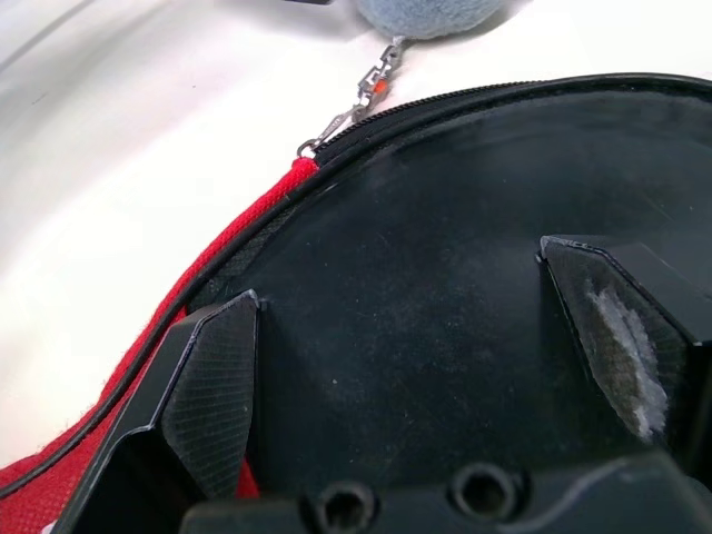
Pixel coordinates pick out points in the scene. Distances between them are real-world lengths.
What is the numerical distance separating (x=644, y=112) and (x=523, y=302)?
0.198 feet

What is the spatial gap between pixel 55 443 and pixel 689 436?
4.60 inches

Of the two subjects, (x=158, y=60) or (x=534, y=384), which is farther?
(x=158, y=60)

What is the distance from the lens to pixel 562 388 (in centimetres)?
8.6

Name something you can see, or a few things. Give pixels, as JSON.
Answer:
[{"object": "chain", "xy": [355, 108]}]

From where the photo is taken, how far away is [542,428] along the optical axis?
0.08 meters

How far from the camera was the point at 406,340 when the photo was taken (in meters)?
0.10

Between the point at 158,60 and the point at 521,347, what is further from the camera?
the point at 158,60

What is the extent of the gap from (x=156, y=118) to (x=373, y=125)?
9.2 cm

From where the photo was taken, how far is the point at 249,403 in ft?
0.29

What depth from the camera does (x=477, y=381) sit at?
9.0 cm

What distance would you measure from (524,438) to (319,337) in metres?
0.05

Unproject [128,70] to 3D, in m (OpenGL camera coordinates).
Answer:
(-0.091, 0.081, -0.179)

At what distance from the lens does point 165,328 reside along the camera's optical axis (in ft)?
0.34

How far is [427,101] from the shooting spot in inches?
4.73

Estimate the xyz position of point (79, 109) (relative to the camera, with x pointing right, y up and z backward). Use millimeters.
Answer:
(-109, 63, -175)

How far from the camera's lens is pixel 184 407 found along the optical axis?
0.07 m

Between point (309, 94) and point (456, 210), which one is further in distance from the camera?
point (309, 94)
